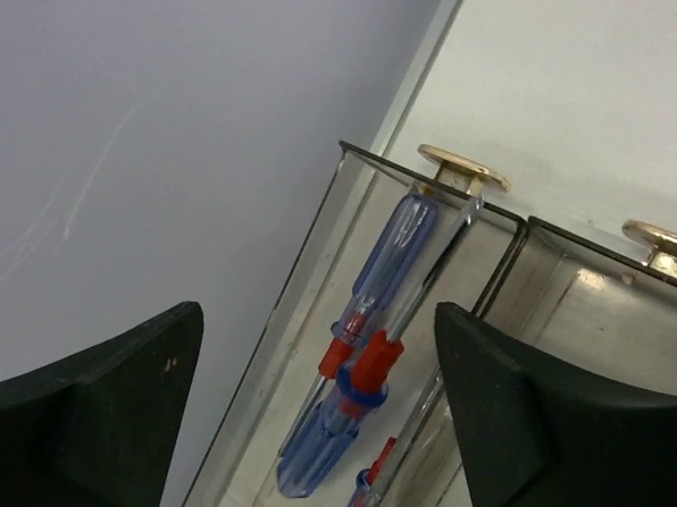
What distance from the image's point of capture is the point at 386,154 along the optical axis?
0.242m

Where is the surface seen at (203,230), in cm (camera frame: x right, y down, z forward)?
(-7.0, -1.2, 22.9)

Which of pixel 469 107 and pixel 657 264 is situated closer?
pixel 657 264

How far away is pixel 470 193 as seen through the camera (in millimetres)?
173

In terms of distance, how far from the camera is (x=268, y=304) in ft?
0.925

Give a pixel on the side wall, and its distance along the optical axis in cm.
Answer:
[140,134], 18.6 cm

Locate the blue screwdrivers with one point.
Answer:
(366, 353)

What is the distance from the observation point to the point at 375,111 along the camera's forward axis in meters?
0.264

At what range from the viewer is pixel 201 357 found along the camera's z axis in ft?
0.887

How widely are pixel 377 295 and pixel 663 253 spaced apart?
0.382ft

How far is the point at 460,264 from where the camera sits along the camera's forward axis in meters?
0.202

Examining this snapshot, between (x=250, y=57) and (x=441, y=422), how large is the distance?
18.6 cm

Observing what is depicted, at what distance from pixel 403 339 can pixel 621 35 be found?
0.518 ft

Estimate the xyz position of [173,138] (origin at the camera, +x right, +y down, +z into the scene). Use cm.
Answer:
(-7.3, -5.1, 19.6)

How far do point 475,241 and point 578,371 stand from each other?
0.118 metres

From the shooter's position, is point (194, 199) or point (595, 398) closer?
point (595, 398)

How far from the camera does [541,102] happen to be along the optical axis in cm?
19.5

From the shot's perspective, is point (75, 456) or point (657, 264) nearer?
point (75, 456)

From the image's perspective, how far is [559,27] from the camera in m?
0.195
